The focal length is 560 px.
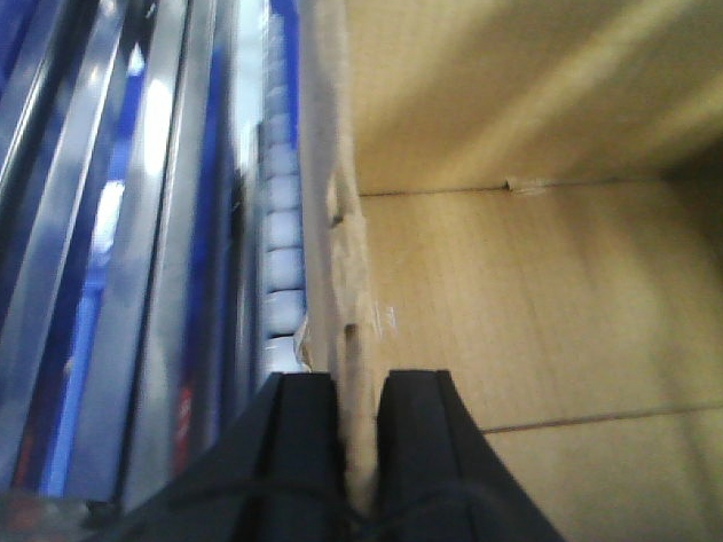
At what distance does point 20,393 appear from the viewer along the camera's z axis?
337mm

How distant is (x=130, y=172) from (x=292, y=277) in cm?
15.4

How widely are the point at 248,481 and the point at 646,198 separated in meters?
0.36

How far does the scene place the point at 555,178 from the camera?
14.03 inches

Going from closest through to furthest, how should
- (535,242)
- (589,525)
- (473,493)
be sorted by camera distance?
(473,493) → (589,525) → (535,242)

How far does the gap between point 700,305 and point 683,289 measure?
0.01 m

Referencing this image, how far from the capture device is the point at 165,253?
389mm

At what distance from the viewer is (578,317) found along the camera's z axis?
0.33 metres

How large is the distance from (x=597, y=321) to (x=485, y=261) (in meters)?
0.07

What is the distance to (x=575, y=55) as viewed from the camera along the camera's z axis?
26.7 cm

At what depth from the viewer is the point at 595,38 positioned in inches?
10.12

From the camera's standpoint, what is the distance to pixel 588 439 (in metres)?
0.30

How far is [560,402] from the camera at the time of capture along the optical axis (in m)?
0.30

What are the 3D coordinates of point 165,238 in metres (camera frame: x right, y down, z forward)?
(-0.137, -0.023, 0.395)

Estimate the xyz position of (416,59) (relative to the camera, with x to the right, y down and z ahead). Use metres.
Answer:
(0.025, -0.096, 0.254)

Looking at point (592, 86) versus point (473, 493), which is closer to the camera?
point (473, 493)

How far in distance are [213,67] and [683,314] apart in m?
0.42

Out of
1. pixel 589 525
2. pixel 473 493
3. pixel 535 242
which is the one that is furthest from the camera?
pixel 535 242

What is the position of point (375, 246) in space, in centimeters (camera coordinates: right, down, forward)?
(0.9, -1.5, 35.8)

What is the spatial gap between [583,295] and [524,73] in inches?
5.24

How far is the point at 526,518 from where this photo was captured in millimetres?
71

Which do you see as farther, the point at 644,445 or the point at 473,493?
the point at 644,445
